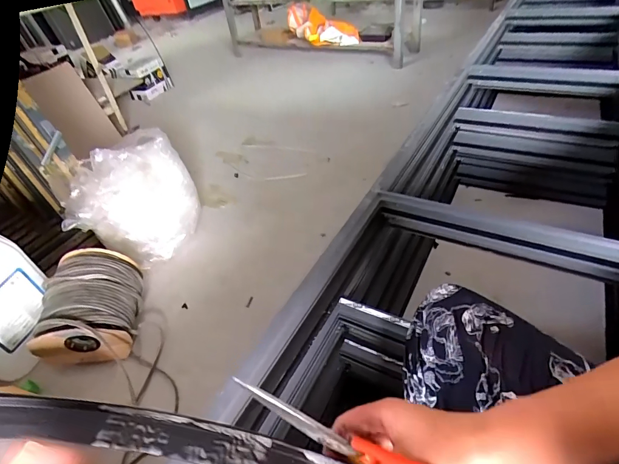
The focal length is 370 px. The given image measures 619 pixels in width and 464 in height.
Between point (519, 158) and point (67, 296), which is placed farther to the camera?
point (519, 158)

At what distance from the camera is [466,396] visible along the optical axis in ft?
1.631

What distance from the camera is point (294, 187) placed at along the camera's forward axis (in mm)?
1706

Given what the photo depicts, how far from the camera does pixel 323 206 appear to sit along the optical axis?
1778 millimetres

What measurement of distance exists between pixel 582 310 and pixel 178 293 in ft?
4.119

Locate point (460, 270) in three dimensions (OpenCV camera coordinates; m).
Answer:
(0.489, 0.125, 1.182)

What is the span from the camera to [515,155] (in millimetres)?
1358

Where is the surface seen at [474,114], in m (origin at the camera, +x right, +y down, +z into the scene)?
(0.619, -0.440, 1.369)

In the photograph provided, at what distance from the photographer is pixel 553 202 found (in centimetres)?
138.6

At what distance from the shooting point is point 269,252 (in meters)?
1.376

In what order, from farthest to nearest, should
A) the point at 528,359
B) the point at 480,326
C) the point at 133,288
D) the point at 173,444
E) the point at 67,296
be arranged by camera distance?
the point at 133,288 → the point at 67,296 → the point at 480,326 → the point at 528,359 → the point at 173,444

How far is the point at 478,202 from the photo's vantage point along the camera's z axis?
1465 mm

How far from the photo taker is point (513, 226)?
81.2cm

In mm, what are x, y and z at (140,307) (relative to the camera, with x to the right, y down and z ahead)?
(-571, 255, 1229)

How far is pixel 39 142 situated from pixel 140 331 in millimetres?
793

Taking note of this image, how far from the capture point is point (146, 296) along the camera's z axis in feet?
4.193

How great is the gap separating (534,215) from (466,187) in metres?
0.274

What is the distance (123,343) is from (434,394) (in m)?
0.898

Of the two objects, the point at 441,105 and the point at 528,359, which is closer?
the point at 528,359

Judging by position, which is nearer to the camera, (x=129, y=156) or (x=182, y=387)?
(x=182, y=387)

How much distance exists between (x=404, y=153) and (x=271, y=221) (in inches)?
22.94

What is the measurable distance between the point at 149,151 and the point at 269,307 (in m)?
0.692

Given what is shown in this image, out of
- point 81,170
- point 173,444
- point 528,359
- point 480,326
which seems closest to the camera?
point 173,444
